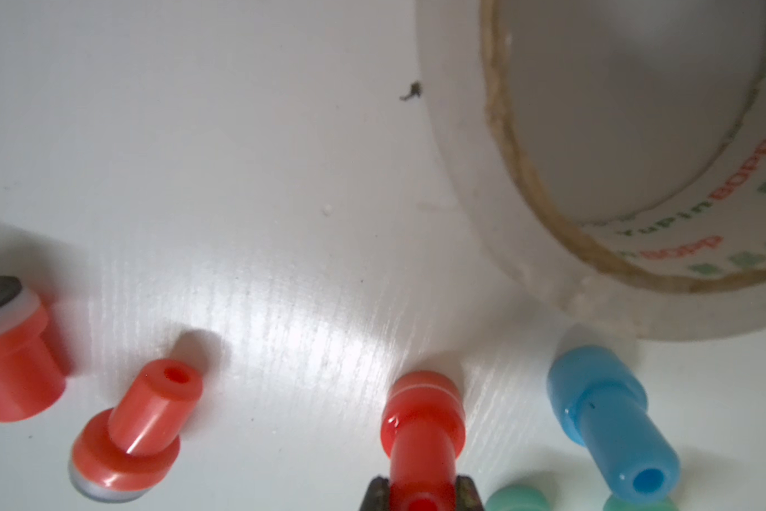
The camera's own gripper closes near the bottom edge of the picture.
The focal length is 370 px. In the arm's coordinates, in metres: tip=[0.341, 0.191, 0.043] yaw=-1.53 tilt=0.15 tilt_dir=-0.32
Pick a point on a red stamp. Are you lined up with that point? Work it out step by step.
Red stamp: at (423, 426)
Where the gripper would land: (424, 503)
Error right in the image ≈ 0.001 m
Error up in the image ≈ 0.013 m
Image right, in the arm's axes = (cos(yaw), sin(yaw)) = (cos(-1.53), sin(-1.53)) = (0.041, -0.999)
Image up, in the arm's axes = (-sin(yaw), cos(yaw)) = (0.999, 0.041)
Move = error right × image right + error up × image up = 0.001 × (0.041, -0.999) + 0.013 × (0.999, 0.041) = (0.013, 0.000) m
Goal = tip + move = (0.341, 0.191) + (0.013, 0.000) = (0.354, 0.191) m
Length of the move = √(0.013² + 0.000²) = 0.013 m
Lined up (within 0.02 m)? 0.013 < 0.02, so yes
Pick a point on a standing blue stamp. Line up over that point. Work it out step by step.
Standing blue stamp: at (610, 421)
Where the gripper would land: (424, 503)
Error right in the image ≈ 0.052 m
Error up in the image ≈ 0.015 m
Image right, in the arm's axes = (cos(yaw), sin(yaw)) = (cos(-1.53), sin(-1.53)) = (0.041, -0.999)
Image up, in the arm's axes = (-sin(yaw), cos(yaw)) = (0.999, 0.041)
Move = error right × image right + error up × image up = 0.052 × (0.041, -0.999) + 0.015 × (0.999, 0.041) = (0.017, -0.051) m
Goal = tip + move = (0.341, 0.191) + (0.017, -0.051) = (0.358, 0.140) m
Length of the move = √(0.017² + (-0.051)²) = 0.054 m
Lined up before moving (within 0.02 m)? 0.054 ≥ 0.02, so no
